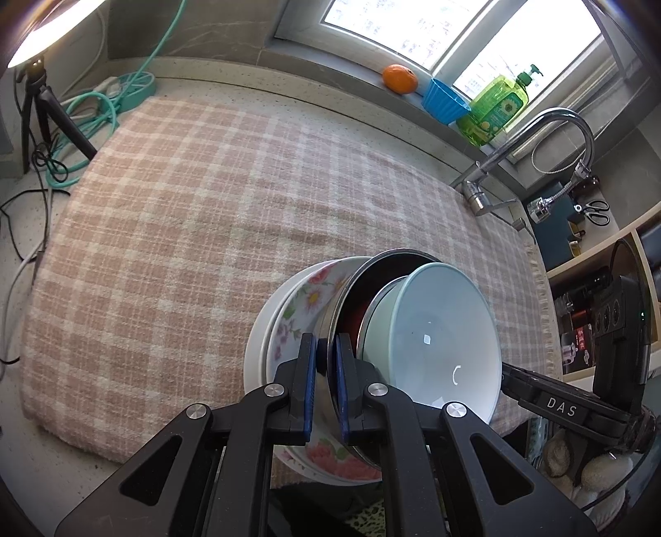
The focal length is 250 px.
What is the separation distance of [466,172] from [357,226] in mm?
302

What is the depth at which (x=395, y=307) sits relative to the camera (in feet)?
0.355

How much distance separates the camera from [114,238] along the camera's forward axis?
0.177m

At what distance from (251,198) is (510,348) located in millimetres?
455

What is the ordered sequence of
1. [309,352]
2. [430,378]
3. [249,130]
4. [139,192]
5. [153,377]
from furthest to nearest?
[249,130]
[139,192]
[153,377]
[430,378]
[309,352]

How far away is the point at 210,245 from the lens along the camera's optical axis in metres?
0.215

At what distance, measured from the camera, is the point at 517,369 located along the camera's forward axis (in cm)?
13.1

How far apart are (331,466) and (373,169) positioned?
359 millimetres

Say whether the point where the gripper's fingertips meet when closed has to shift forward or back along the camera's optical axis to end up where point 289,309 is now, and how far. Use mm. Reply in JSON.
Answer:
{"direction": "forward", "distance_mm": 31}

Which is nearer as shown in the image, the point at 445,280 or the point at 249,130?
the point at 445,280

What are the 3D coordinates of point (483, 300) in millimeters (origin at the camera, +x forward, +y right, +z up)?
(148, 107, -18)

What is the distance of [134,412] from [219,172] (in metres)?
0.249

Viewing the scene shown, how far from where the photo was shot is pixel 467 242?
1.239 feet

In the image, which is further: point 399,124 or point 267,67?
point 399,124

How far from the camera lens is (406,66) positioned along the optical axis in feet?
1.383

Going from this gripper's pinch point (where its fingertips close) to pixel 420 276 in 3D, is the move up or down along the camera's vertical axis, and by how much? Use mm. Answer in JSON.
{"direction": "up", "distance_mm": 34}

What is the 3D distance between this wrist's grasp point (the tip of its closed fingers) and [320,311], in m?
0.055

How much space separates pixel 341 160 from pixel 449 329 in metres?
0.273

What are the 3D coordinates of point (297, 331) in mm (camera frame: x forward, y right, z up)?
(167, -19, -39)

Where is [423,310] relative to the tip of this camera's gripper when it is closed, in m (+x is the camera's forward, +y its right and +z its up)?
(0.006, 0.056, 0.014)

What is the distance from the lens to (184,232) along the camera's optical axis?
0.209 meters

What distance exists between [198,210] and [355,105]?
1.275 ft

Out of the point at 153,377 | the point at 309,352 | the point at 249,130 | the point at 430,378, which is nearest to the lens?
the point at 309,352

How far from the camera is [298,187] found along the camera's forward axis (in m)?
0.277

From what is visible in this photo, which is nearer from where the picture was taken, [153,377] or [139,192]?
[153,377]

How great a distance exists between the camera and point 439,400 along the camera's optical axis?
0.424ft

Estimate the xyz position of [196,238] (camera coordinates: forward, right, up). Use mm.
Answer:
(212, -120, 33)
